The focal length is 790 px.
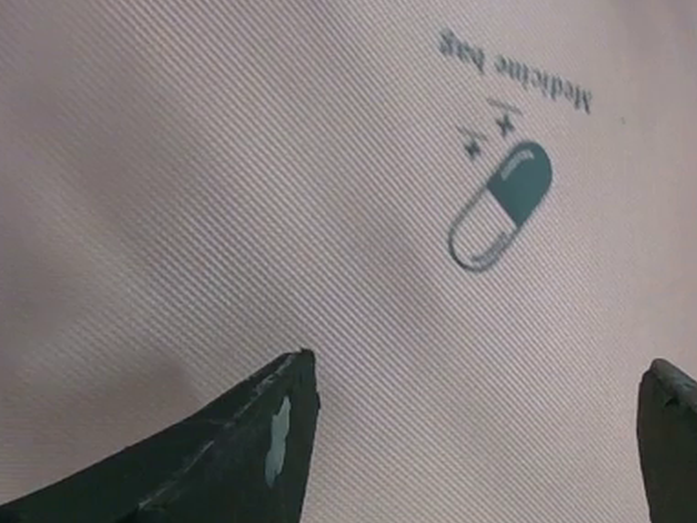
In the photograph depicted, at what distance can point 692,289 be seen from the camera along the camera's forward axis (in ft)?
0.885

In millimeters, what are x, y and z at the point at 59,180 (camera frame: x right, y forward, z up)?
(-59, 177, 17)

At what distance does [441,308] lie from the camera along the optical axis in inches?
8.30

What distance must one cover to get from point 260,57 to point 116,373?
7.7 cm

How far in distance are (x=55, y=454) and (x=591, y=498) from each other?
15.6 cm

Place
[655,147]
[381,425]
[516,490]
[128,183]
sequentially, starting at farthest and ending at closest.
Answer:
[655,147], [516,490], [381,425], [128,183]

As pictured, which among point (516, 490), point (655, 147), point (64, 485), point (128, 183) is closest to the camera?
point (64, 485)

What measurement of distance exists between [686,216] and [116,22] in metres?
0.192

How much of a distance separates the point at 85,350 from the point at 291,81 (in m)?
0.075

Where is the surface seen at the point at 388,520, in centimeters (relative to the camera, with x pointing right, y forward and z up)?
(1.1, 20.6, -6.8)

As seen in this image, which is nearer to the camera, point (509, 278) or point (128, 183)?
point (128, 183)

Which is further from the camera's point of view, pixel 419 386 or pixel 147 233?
pixel 419 386

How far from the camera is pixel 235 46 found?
7.22 inches

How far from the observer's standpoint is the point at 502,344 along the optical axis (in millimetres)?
221

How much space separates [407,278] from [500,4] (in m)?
0.080

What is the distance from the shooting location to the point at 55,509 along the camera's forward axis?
0.270 ft

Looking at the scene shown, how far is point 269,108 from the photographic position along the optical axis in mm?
188

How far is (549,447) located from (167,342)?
11.7 cm

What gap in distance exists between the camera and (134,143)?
0.585 feet

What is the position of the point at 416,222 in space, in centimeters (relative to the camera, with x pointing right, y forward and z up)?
(1.8, 20.6, 1.0)

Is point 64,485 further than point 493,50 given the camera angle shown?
No

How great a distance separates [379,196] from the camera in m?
0.201

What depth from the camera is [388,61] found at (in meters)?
0.199
